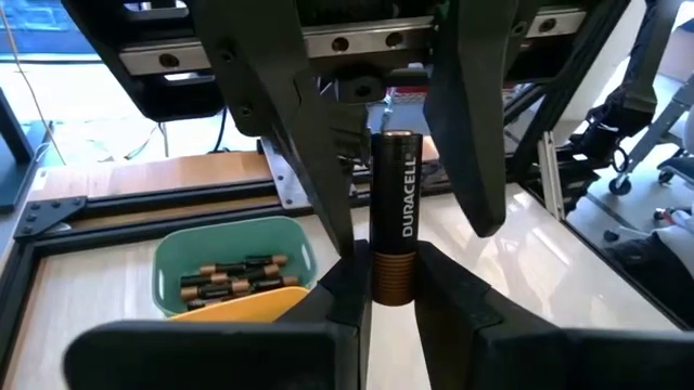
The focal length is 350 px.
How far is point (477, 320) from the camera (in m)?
0.06
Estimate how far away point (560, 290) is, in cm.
46.9
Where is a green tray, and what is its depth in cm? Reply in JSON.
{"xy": [196, 247], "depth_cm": 38.8}
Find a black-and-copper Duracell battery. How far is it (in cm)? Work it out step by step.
Location: (396, 145)
Edge pixels: (390, 305), (397, 131)
Apparent size = sqrt((397 - 390)^2 + (305 - 131)^2) = 174 px
True size ≈ 4.6 cm
Depth = focal length * true size / apparent size = 350 * 4.6 / 174 = 9.3 cm
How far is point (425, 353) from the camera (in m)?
0.09
